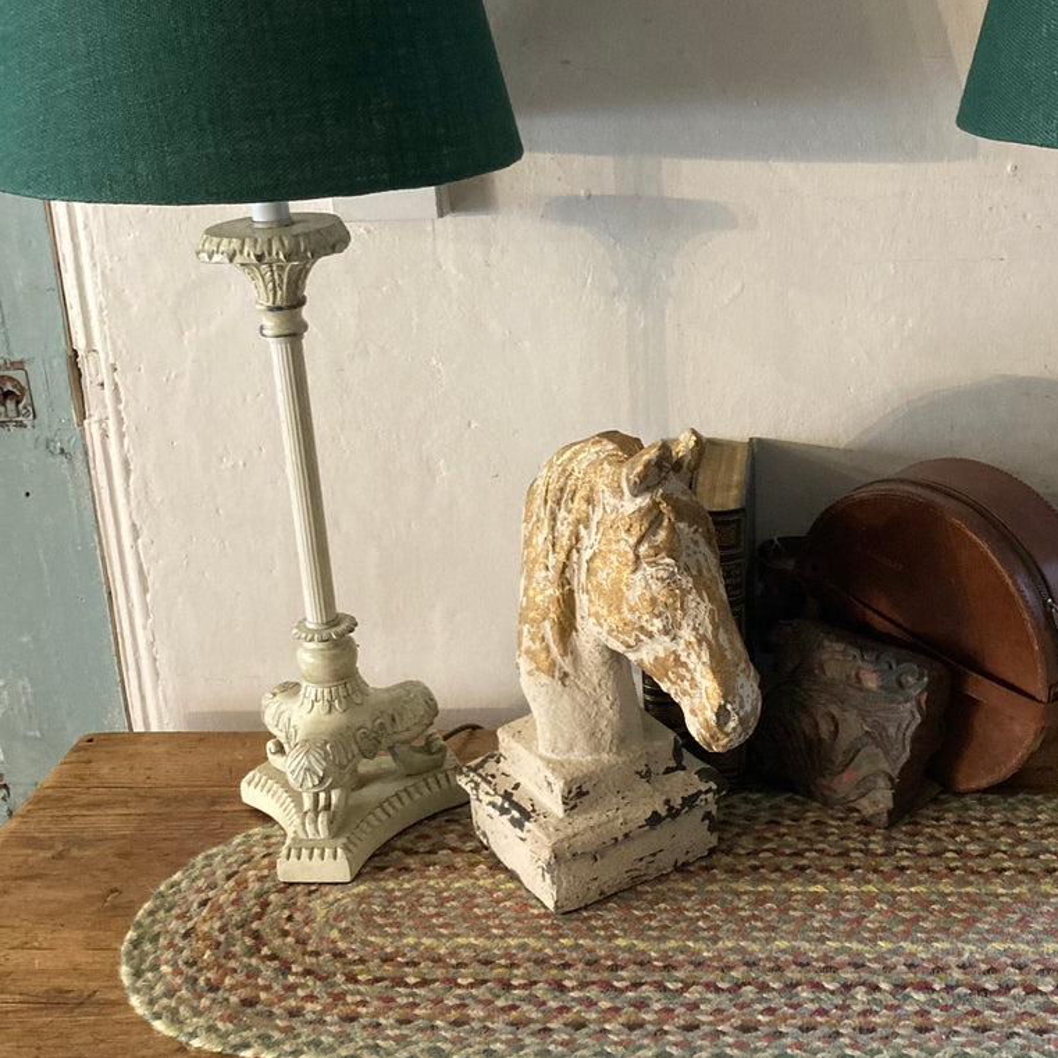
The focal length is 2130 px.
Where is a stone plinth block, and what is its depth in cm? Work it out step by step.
Position in the image: (592, 812)
Edge pixels: (471, 812), (715, 815)
Size in pixels = sqrt((715 - 471)^2 + (815 - 812)^2) = 244 px
Physical size ≈ 12.7 cm
Depth = focal length * physical size / size in pixels = 2130 * 12.7 / 244 = 110.9 cm
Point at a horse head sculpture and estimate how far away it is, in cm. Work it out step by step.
Position in the image: (624, 599)
Edge pixels: (606, 431), (637, 747)
Size in pixels = sqrt((637 - 606)^2 + (747 - 431)^2) = 318 px
Physical size ≈ 15.6 cm
Depth = focal length * physical size / size in pixels = 2130 * 15.6 / 318 = 104.5 cm
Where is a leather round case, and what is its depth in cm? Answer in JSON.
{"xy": [971, 602], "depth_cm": 115.2}
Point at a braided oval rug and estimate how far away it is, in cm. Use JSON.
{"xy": [815, 957], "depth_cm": 106.2}
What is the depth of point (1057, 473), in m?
1.274
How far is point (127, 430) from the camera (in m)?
1.279
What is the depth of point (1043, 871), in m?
1.119
